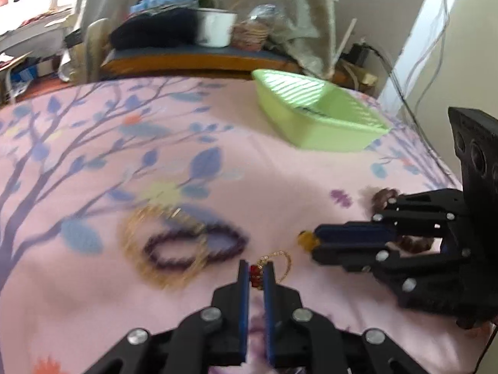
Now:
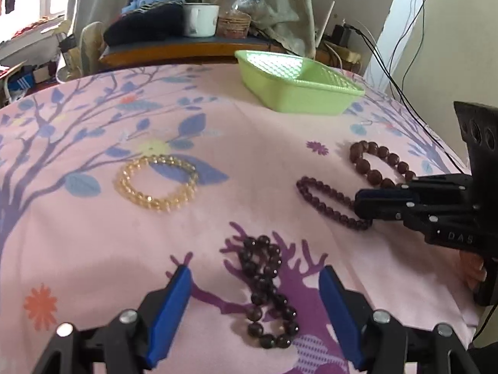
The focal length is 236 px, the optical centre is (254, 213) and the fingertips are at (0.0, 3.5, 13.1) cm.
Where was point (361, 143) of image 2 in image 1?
[384, 191]
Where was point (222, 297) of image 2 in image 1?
out of view
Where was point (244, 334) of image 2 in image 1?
out of view
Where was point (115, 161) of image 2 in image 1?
[118, 209]
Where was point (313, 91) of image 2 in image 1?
[339, 131]
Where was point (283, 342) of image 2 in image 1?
out of view
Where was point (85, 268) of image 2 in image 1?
[93, 349]
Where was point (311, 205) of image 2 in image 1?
[338, 276]
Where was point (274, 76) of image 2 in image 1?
[296, 108]
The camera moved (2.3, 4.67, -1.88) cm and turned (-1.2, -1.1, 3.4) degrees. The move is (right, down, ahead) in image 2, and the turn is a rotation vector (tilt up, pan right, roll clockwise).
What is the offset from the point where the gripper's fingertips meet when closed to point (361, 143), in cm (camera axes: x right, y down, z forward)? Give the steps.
Match in image 1: (384, 191)
Lens distortion: too large to triangulate
Depth ≈ 26.0 cm
Right of the camera ≈ 13.3 cm
Down from the camera ≈ -8.7 cm
Offset = (right, down, depth) - fingertips = (13.3, -8.7, 26.0) - (0.0, 3.5, 13.1) = (13.3, -12.2, 12.9) cm
Is that point where the fingertips would close? no
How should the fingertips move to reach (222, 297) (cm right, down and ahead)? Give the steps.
Match in image 1: out of view, so can't triangulate
Depth ≈ 13.4 cm
Right of the camera ≈ -1.9 cm
Down from the camera ≈ 5.0 cm
Offset = (right, down, depth) - fingertips = (-1.9, 5.0, 13.4) - (0.0, 3.5, 13.1) = (-1.9, 1.5, 0.3) cm
Is that point where the fingertips would close? maybe
